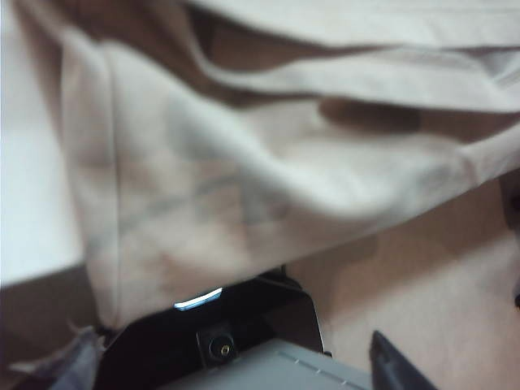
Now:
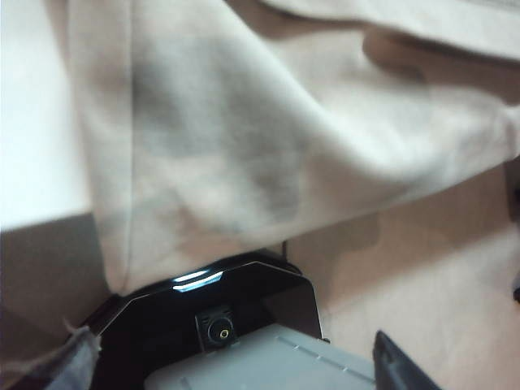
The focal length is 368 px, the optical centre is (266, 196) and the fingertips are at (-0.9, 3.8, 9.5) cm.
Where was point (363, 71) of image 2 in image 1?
[321, 130]
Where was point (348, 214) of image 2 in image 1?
[317, 248]
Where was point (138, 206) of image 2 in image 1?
[125, 257]
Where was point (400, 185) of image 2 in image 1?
[361, 222]
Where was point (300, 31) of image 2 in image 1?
[262, 101]
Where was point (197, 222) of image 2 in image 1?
[178, 265]
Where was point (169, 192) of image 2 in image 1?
[151, 244]
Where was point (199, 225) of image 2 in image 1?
[180, 268]
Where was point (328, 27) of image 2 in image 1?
[286, 98]
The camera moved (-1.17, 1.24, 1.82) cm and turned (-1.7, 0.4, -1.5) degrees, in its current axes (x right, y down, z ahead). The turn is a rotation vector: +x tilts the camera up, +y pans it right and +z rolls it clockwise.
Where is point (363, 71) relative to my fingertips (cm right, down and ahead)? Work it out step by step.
Match in image 1: (321, 130)
Lens distortion: small
Without the rotation = (321, 130) rotated by (1.7, -0.4, 1.5) degrees = (321, 120)
Shift in y = 120 - 71 = 49 px
Pixels from centre = 120 - 196 = -76 px
Depth = (focal length * move down - pixels from centre * move ahead) / shift = (368 * 1.24 - (-76) * 1.82) / 49 = (456.32 - (-138.32)) / 49 = 594.64 / 49 = 12.1 cm
Right of the camera = (x - centre x) * depth / focal length = (363 - 266) * 12.1 / 368 = 3.2 cm
Down from the camera = (y - centre y) * depth / focal length = (71 - 196) * 12.1 / 368 = -4.1 cm
From the fingertips = (right, down, depth) - fingertips = (3.2, -4.1, 12.1) - (-0.9, 3.8, 9.5) = (4.1, -7.9, 2.6) cm
If I closed now, would that point be between the fingertips? no
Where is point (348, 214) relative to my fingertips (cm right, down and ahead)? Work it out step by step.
Match in image 1: (317, 248)
Lens distortion: small
Without the rotation = (317, 248) rotated by (1.7, -0.4, 1.5) degrees = (313, 238)
Shift in x = 313 - 348 = -35 px
Pixels from centre = 313 - 266 = 47 px
Depth = (focal length * move right - pixels from centre * move ahead) / shift = (368 * (-1.17) - 47 * 1.82) / (-35) = (-430.56 - 85.54) / (-35) = -516.1 / (-35) = 14.7 cm
Right of the camera = (x - centre x) * depth / focal length = (348 - 266) * 14.7 / 368 = 3.3 cm
Down from the camera = (y - centre y) * depth / focal length = (214 - 196) * 14.7 / 368 = 0.7 cm
From the fingertips = (right, down, depth) - fingertips = (3.3, 0.7, 14.7) - (-0.9, 3.8, 9.5) = (4.2, -3.1, 5.2) cm
If I closed now, would that point be between the fingertips? no
